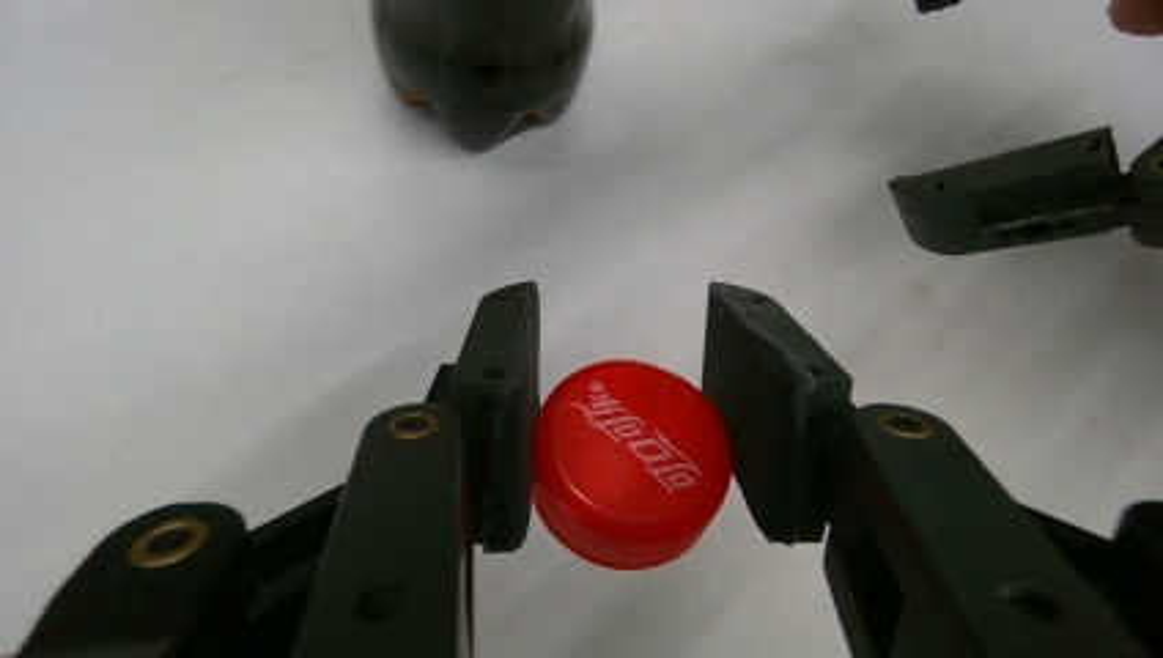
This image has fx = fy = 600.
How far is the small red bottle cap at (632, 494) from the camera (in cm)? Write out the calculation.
Physical size ≈ 2.8 cm
Edges: (632, 363), (632, 568)
Size in pixels = 568 - 363 = 205 px
Distance from the camera = focal length · physical size / size in pixels = 600 · 2.8 / 205 = 8.2 cm
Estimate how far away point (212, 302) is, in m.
0.148
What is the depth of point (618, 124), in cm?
19.6
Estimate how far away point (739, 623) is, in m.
0.142
